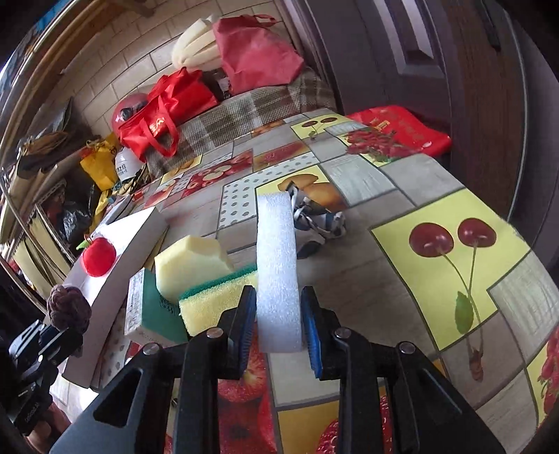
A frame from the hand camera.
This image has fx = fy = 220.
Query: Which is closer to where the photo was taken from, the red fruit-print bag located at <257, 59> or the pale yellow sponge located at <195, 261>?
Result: Looks like the pale yellow sponge.
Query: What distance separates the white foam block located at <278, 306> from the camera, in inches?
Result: It's about 4.0 in away.
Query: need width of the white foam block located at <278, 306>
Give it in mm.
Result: Looks like 20 mm.
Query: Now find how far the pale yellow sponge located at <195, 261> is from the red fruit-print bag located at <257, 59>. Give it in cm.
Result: ~67.7 cm
